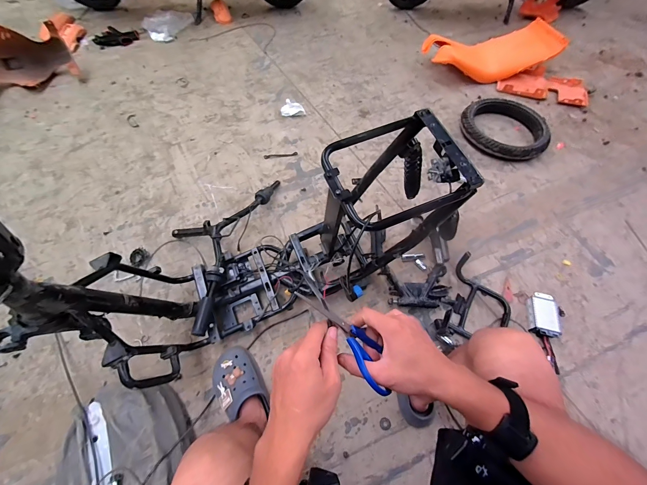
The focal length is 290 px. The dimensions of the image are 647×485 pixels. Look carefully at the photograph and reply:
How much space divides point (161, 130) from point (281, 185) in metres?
0.61

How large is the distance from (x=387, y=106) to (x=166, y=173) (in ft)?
3.32

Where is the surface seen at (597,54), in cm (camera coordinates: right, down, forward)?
(156.9, -108.1, 164.4)

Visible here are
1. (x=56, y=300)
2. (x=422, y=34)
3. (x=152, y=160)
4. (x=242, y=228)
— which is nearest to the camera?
(x=56, y=300)

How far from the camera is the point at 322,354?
0.32m

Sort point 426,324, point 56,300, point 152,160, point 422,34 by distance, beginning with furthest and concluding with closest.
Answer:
1. point 422,34
2. point 152,160
3. point 426,324
4. point 56,300

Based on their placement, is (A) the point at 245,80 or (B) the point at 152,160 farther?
(A) the point at 245,80

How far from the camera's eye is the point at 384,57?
5.154ft

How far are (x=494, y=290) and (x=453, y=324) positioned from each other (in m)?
0.18

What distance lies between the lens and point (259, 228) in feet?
3.27

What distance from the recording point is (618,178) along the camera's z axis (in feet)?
3.87

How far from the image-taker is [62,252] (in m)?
0.93

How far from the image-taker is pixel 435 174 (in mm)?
625

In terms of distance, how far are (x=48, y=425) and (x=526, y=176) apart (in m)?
1.69

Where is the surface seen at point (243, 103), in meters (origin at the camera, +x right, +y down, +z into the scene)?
(-0.374, -0.652, 1.347)

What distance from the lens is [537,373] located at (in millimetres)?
346

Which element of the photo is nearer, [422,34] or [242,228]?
[242,228]

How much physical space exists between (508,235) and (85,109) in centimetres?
184.0

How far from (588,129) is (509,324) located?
3.612ft

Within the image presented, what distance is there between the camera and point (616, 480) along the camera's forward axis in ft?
0.89

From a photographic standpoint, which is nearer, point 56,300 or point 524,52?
point 56,300

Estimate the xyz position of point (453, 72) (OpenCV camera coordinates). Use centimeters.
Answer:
(67.1, -87.7, 147.5)

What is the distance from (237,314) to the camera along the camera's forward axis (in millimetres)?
837
